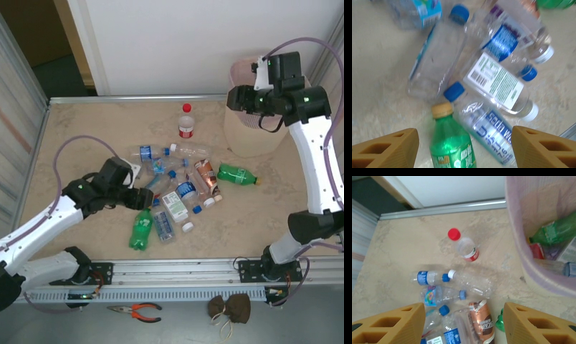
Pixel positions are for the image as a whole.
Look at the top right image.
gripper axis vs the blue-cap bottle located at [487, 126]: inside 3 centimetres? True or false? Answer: false
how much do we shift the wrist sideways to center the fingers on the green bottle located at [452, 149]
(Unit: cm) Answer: 1.4 centimetres left
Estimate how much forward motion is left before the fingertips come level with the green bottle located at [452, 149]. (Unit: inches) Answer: 2.0 inches
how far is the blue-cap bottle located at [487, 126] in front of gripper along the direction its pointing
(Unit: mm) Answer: 78 millimetres
